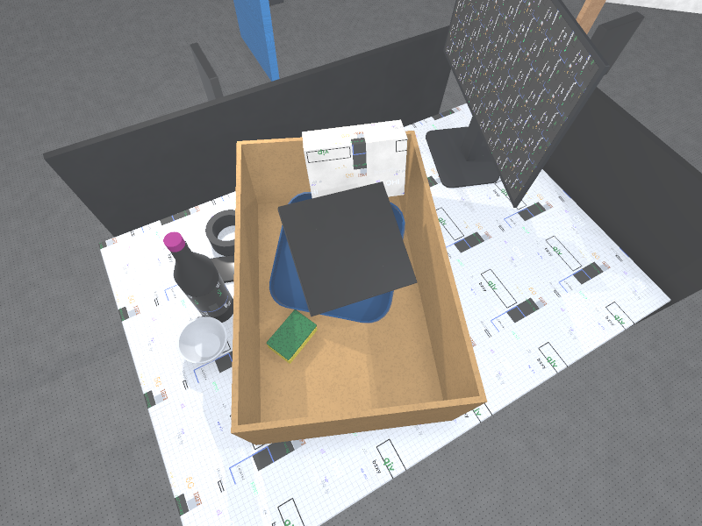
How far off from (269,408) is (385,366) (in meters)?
0.258

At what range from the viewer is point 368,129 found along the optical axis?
2.746 feet

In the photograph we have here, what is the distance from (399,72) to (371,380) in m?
0.947

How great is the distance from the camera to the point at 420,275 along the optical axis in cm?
94.3

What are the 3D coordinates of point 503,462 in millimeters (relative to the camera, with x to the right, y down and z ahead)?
(618, 811, 1638)

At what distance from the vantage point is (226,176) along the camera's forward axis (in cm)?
125.9

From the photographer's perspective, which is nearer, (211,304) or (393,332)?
(211,304)

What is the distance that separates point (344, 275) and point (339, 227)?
0.095 metres

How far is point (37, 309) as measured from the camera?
1880 mm

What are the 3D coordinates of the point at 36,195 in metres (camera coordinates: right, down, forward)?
(-1.707, -0.364, 2.188)

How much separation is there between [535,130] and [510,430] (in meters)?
1.354

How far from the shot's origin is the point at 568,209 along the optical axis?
3.625ft

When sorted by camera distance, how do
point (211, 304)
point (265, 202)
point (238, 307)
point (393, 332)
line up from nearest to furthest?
point (238, 307)
point (211, 304)
point (393, 332)
point (265, 202)

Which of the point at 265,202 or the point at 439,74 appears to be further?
the point at 439,74

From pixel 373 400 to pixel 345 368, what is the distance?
0.289ft

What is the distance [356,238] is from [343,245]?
0.097ft

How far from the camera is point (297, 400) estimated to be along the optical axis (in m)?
0.839

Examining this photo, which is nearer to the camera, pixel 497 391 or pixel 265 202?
pixel 497 391

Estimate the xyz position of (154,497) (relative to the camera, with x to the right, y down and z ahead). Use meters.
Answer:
(-0.748, 0.895, 1.538)

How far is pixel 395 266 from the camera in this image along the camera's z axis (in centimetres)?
79.3

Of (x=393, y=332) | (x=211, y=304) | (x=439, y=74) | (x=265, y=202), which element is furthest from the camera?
(x=439, y=74)

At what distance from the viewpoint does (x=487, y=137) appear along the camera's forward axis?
1.001 m

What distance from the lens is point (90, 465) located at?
158.3 centimetres
